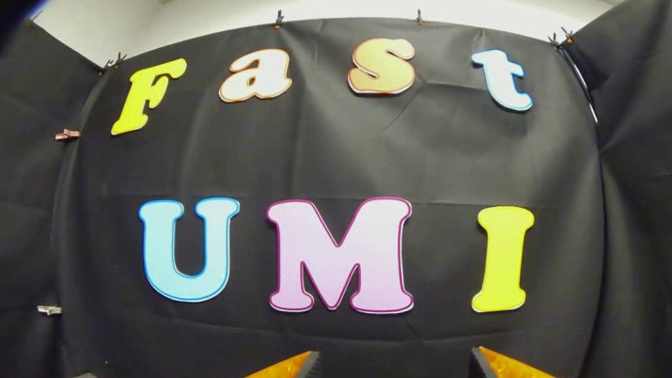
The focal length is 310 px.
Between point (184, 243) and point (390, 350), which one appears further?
point (184, 243)

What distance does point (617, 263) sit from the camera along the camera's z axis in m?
0.49

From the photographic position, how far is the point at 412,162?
0.62 m

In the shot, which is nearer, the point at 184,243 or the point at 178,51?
the point at 184,243

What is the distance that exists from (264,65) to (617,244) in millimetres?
1013

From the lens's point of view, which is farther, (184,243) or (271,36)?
(271,36)

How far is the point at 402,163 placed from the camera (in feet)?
2.04

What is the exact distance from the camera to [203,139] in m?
0.69

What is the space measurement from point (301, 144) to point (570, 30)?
3.127ft

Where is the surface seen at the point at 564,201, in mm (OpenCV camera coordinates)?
(505, 15, 554)

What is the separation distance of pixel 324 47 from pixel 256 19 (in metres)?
0.28

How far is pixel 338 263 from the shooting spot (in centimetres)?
59.7

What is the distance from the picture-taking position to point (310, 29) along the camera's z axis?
729 millimetres

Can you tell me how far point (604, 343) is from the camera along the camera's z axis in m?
0.45

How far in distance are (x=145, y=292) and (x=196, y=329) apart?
0.588 feet

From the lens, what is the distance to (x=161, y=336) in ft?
1.98

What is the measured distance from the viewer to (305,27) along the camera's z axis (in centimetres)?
73.3

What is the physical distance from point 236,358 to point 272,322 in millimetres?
150

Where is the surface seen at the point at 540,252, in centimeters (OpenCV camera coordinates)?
(43.7, 14.7, 54.3)

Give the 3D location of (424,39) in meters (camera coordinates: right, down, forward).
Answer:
(0.198, -0.447, 0.682)

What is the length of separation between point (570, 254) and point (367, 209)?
0.47 meters
